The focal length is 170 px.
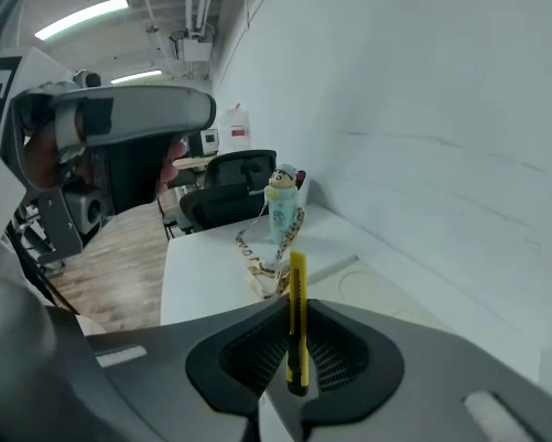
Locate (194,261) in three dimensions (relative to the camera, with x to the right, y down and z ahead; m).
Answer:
(-0.217, 0.107, 0.418)

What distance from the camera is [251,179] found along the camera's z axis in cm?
52.7

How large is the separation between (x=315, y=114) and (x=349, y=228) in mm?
462

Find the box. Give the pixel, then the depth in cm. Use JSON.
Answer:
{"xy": [385, 287], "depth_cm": 21.9}

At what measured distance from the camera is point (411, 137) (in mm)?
275

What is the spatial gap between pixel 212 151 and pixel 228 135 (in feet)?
5.277

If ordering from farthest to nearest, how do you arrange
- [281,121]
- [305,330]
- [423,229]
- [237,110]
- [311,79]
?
[237,110], [281,121], [311,79], [423,229], [305,330]

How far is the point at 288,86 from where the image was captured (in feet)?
2.282

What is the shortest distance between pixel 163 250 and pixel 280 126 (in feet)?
6.087

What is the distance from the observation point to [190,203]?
19.34 inches

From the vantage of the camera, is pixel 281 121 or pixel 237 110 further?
pixel 237 110

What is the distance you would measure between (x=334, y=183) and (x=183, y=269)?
0.547 metres

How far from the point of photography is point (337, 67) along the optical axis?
0.401 metres

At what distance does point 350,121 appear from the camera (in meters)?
0.427

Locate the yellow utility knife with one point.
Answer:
(298, 282)

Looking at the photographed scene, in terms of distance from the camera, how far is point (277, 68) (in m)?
0.747

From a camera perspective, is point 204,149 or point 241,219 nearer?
point 241,219

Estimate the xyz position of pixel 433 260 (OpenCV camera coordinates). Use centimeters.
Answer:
(36.6, 9.7, 28.0)

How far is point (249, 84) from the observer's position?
4.006 feet
